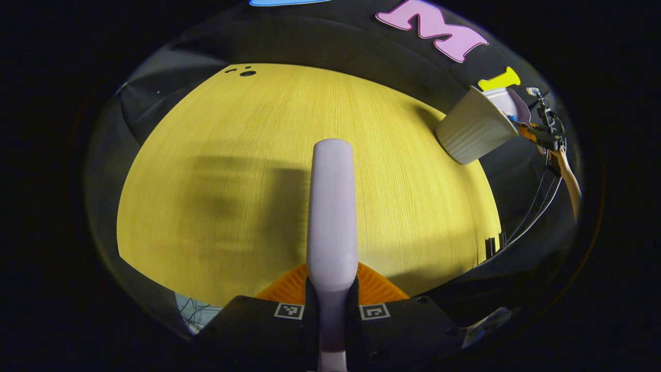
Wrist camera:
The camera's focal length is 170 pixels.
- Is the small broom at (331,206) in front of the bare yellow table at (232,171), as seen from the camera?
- Yes.
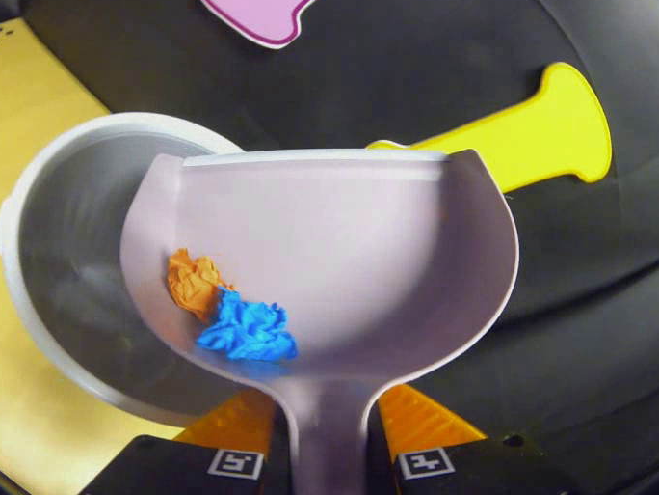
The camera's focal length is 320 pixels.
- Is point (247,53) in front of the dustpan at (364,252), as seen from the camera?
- No.
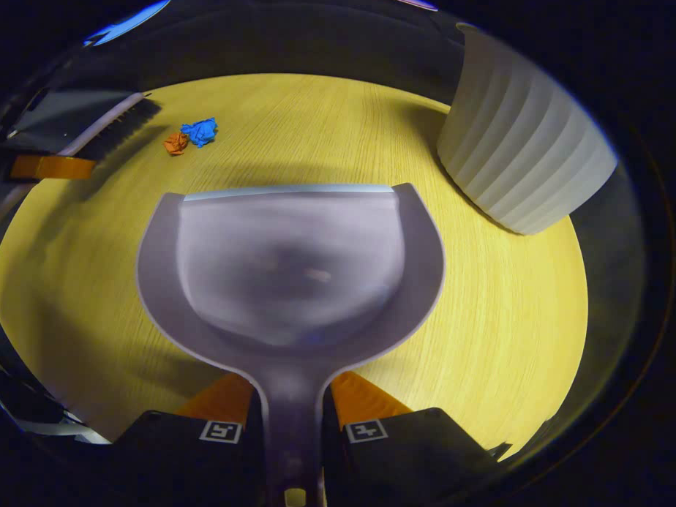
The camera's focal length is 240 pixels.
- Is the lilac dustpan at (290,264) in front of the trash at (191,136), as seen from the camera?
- Yes.
